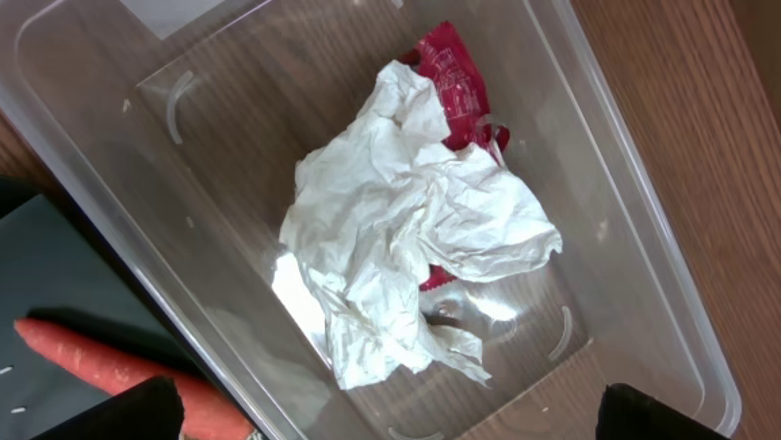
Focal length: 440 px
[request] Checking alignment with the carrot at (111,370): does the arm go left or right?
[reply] left
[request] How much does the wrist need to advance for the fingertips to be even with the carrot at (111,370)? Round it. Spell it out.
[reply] four inches
